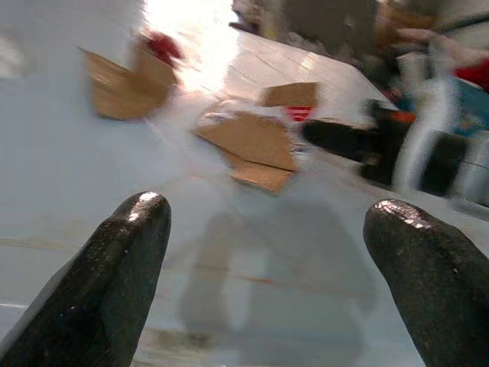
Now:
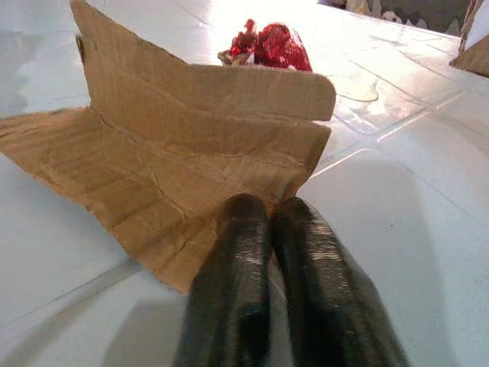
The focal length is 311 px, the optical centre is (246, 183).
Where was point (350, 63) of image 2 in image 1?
[217, 60]
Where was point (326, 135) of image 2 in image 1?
[165, 73]
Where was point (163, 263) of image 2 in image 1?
[96, 104]
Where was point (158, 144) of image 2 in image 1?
[93, 74]
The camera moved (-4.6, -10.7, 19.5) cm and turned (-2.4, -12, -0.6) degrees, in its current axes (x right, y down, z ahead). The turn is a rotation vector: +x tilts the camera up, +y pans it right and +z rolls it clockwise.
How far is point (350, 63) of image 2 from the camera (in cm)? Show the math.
Same point in image 1: (217, 60)
Lens distortion: small
Without the rotation = (217, 60) rotated by (2.4, 12, 0.6) degrees = (284, 44)
Disparity in x = 284 - 350 = -66 px
Pixels from centre = 284 - 246 = 38 px
Depth = (focal length * move right - pixels from centre * move ahead) / disparity = (311 * (-4.6) - 38 * 19.5) / (-66) = (-1430.6 - 741) / (-66) = -2171.6 / (-66) = 32.9 cm
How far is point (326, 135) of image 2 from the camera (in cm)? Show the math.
Same point in image 1: (165, 73)
Lens distortion: small
Without the rotation = (165, 73) rotated by (2.4, 12, 0.6) degrees = (232, 61)
Disparity in x = 232 - 326 = -94 px
Pixels from centre = 232 - 246 = -14 px
Depth = (focal length * move right - pixels from centre * move ahead) / disparity = (311 * (-4.6) - (-14) * 19.5) / (-94) = (-1430.6 - (-273)) / (-94) = -1157.6 / (-94) = 12.3 cm
